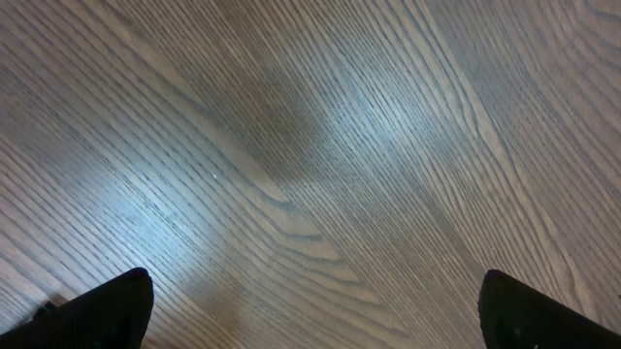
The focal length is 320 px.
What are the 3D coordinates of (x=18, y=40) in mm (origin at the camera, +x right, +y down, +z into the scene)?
(-186, -86, 198)

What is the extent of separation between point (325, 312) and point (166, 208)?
0.164 metres

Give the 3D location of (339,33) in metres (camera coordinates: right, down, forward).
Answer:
(0.018, -0.097, 0.215)

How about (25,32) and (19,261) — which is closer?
(25,32)

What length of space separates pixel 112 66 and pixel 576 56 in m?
0.334

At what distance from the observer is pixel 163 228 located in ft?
0.803

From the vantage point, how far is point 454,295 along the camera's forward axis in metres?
0.292

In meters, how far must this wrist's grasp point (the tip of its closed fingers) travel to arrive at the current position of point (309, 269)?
0.180

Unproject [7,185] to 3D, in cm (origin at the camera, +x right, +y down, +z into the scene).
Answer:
(-21.8, 0.7, 22.4)

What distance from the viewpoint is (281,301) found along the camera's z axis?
0.276 metres

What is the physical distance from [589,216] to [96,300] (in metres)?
0.364

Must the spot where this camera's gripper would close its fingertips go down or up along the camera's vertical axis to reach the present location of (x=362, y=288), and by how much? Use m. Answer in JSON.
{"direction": "down", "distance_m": 0.067}

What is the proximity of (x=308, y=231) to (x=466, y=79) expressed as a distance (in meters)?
0.168

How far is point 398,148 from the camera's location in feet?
0.800

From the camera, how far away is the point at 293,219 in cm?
25.4

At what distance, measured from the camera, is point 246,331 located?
0.282m

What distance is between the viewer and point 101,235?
0.792ft

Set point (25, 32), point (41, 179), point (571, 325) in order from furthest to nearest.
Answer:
point (41, 179)
point (25, 32)
point (571, 325)

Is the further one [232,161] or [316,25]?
[232,161]

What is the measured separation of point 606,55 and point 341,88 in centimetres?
20.5

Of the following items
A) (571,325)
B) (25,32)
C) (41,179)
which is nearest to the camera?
(571,325)

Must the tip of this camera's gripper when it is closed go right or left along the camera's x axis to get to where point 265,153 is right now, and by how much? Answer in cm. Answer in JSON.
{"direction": "left", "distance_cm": 3.4}

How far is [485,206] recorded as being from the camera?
267 mm

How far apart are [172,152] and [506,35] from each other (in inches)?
10.08

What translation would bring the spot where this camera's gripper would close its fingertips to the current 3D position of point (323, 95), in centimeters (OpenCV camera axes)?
(0.9, -9.1, 13.1)

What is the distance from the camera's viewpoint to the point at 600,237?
0.288 metres
